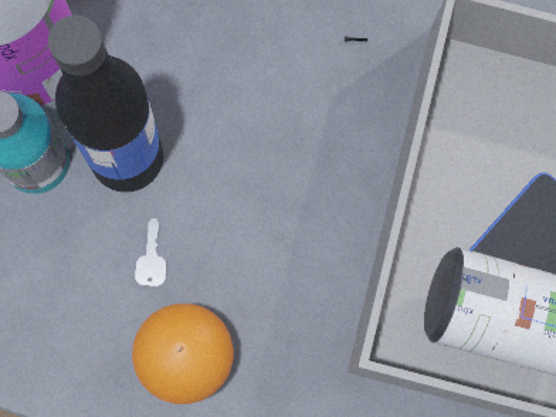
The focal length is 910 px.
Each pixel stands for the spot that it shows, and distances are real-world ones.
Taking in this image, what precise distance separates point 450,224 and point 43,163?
32.4cm

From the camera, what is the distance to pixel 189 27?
77.6 cm

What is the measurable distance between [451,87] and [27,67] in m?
0.344

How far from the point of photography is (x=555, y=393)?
2.339ft

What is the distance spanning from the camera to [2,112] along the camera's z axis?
0.628m

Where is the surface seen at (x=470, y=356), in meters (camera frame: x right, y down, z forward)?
(0.152, 0.117, 0.717)

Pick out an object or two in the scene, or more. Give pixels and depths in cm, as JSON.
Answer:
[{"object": "can", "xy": [511, 312], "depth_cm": 64.7}, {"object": "key", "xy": [151, 260], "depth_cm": 72.6}, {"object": "bottle", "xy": [20, 142], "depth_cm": 64.7}]

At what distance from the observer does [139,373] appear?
65.9 cm

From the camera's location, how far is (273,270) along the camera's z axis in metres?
0.731

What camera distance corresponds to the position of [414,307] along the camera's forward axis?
0.725 m

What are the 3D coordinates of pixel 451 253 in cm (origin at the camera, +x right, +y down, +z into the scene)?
(12.9, 3.3, 67.8)

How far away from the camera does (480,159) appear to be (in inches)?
29.74

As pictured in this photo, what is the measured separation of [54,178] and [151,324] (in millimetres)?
150

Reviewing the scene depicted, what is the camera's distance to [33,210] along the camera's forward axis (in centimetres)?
73.5
